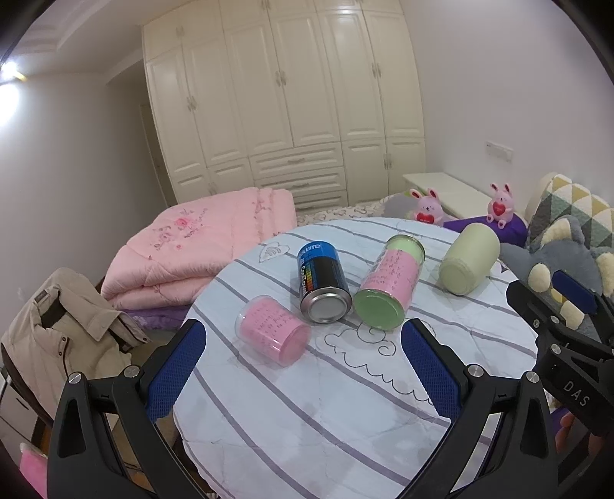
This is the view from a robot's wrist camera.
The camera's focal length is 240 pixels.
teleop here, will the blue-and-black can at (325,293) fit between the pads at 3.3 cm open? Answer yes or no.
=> no
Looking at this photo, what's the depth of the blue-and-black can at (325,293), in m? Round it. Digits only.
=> 0.27
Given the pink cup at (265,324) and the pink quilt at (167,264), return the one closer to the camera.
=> pink cup
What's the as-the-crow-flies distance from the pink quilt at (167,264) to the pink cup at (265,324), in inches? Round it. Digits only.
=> 30
